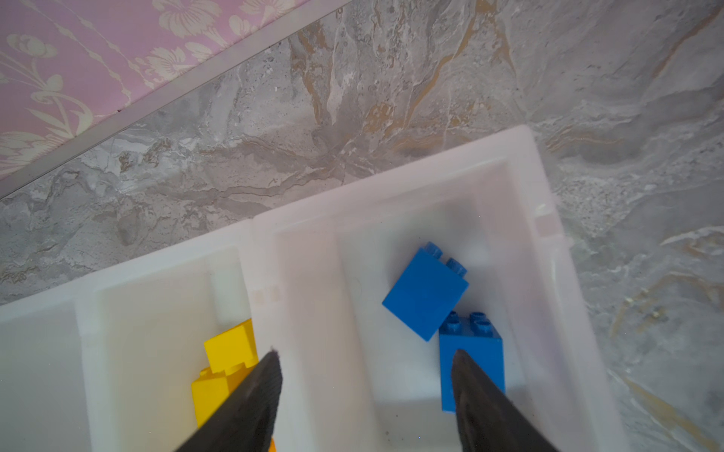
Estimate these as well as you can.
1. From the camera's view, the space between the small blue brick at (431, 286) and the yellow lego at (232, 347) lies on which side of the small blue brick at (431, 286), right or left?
Left
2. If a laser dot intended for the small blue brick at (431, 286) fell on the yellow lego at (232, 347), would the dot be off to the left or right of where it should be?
Left
